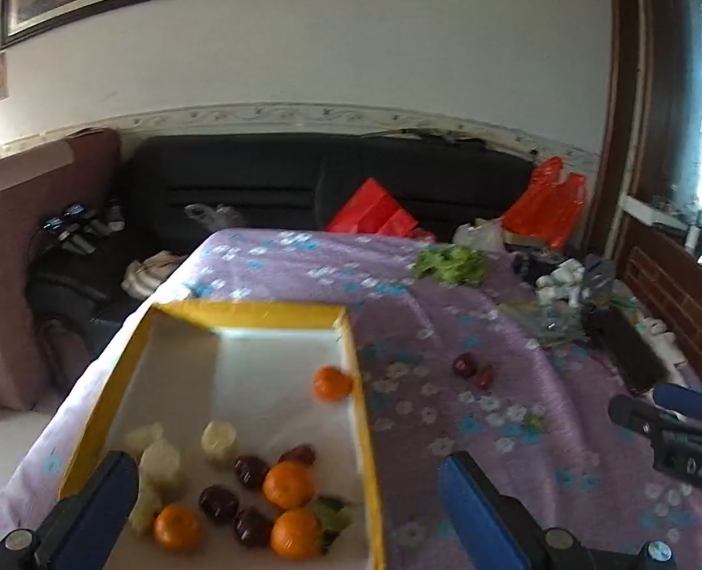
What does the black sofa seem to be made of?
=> It seems to be covered in leather or imitation leather.
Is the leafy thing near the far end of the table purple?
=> No, it's green.
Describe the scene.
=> A table with a flowered purple cloth holds a yellow-rimmed tray of orange and dark red fruit, with leafy greens and assorted clutter beyond it. Behind the table is a black sofa with red bags on it, against a pale wall. Dark blue gripper fingers reach in from the bottom of the view.
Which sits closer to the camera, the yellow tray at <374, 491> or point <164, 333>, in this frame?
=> the yellow tray at <374, 491>
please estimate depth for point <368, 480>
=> 10.5 in
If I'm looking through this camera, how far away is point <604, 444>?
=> 13.8 in
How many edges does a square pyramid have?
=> A square pyramid has eight edges.
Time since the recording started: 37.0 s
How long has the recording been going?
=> 37.0 seconds.
